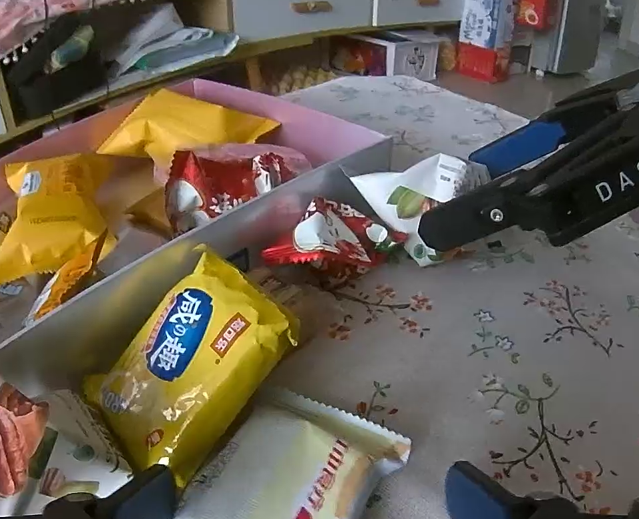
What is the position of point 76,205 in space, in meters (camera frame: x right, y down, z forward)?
(-0.125, -0.033, 0.238)

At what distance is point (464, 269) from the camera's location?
253mm

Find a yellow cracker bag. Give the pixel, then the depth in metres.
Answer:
(192,357), 0.159 metres

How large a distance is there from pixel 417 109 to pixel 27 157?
0.34m

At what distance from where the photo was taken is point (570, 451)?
0.534 feet

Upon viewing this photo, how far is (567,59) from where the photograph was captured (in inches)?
70.98

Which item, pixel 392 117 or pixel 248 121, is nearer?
pixel 248 121

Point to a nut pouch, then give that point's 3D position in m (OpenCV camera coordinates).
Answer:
(12,443), at (-0.084, 0.046, 0.110)

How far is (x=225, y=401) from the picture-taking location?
0.15 meters

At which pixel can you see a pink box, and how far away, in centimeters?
[350,132], 29.2 centimeters

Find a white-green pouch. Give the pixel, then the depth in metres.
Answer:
(406, 197), 0.239 metres

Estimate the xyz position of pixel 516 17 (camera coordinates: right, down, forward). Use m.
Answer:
(0.711, -0.927, 1.588)

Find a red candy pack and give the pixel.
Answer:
[332,237]

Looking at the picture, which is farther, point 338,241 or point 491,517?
point 338,241

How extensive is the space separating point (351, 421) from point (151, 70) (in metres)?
1.01

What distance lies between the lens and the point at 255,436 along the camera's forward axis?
157 millimetres

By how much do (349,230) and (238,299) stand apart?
7.9 cm

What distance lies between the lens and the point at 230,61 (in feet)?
3.68

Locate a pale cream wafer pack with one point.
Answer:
[292, 510]

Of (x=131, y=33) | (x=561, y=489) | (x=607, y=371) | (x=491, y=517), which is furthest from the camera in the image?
(x=131, y=33)

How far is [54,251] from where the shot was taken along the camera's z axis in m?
0.22

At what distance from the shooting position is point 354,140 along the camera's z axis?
0.959 feet

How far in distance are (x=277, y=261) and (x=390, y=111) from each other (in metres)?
0.28
